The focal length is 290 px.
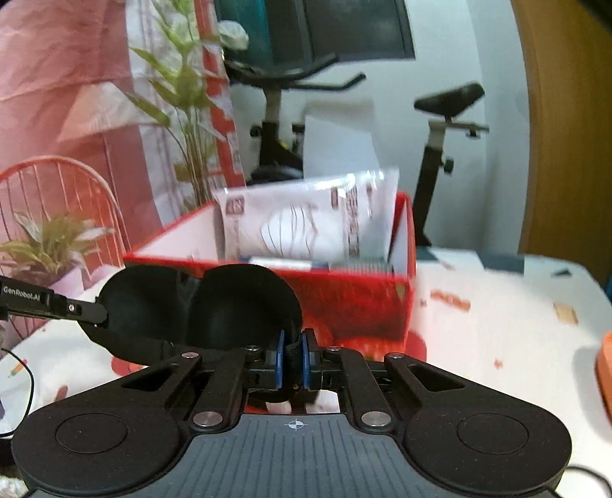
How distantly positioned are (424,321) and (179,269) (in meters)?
0.28

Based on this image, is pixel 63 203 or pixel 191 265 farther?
pixel 63 203

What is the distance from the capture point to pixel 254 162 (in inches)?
40.68

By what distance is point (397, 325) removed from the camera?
19.7 cm

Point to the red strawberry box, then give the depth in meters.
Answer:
(363, 302), 0.197 meters

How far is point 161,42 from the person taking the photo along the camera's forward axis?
526 mm

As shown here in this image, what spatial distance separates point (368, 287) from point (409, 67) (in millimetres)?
1112

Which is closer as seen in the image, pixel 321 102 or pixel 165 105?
pixel 165 105

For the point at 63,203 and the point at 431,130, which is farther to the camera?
the point at 431,130

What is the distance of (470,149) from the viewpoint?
2.978 ft

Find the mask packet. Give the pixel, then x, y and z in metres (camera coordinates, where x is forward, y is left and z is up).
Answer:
[306, 226], at (0.387, -0.016, 0.056)

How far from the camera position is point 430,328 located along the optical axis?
302 mm

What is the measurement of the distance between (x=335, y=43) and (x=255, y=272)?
1353mm

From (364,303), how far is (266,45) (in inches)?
61.79

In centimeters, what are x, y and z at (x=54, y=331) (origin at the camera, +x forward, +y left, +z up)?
(37.1, 43.3, -11.6)

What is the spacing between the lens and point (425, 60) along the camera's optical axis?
0.81 meters

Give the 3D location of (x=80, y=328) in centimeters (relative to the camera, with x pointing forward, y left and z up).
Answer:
(38.0, 36.6, -10.3)

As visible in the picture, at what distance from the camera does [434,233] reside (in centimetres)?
113.1

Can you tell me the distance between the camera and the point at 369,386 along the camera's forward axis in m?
0.07
